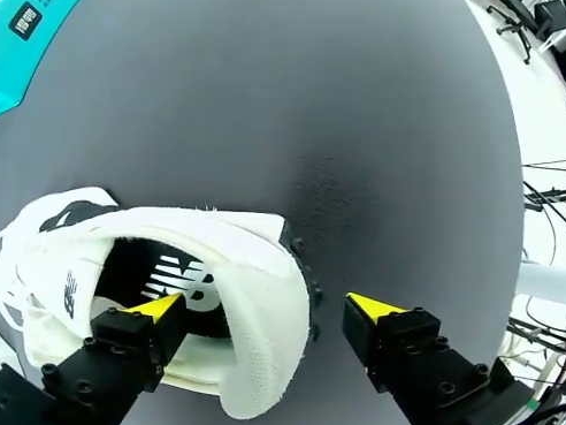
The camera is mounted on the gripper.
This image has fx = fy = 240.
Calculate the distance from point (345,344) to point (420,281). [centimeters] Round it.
roughly 8 cm
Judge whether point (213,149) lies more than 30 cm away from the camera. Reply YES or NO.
NO
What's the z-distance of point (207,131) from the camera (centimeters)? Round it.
Depth: 17 cm.
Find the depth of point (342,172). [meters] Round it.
Roughly 0.17 m.
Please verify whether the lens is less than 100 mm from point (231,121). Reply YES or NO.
NO
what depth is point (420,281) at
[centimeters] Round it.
Around 17 cm.
